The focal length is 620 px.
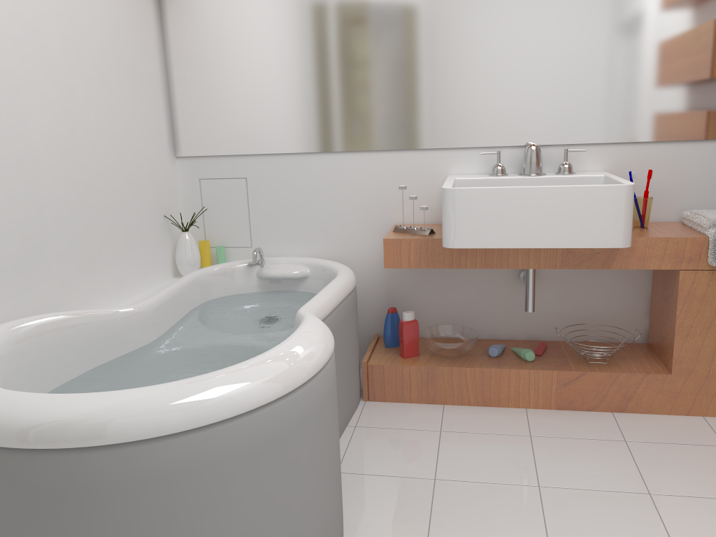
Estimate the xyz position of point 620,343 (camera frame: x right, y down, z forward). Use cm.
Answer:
(116, 33, 274)

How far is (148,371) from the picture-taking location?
193 centimetres

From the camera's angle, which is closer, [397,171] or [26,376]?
[26,376]

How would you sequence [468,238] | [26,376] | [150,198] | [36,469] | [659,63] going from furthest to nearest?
[150,198], [659,63], [468,238], [26,376], [36,469]

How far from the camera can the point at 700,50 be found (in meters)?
2.43

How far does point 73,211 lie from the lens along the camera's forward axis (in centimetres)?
219

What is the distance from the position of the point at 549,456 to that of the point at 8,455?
1689mm

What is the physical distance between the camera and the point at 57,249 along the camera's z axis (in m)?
2.11

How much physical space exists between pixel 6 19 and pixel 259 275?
1.37 metres

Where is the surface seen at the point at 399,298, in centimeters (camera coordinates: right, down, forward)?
(19, 14, 290)

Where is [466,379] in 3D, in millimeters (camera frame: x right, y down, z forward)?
(448, 456, 2552)

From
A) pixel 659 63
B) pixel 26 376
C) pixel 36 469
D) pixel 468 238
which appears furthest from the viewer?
pixel 659 63

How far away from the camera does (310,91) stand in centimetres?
275

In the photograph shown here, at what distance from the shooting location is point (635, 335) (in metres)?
2.74

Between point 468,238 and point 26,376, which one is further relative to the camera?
point 468,238

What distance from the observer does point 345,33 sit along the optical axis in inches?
105

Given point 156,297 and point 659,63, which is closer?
point 156,297

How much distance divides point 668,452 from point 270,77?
2.19 meters

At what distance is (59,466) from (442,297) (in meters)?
1.95

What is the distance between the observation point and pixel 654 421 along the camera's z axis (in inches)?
93.8

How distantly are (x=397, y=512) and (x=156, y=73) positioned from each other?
2.10 metres

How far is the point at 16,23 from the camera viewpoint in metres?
1.92

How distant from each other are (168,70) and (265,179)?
0.66 meters
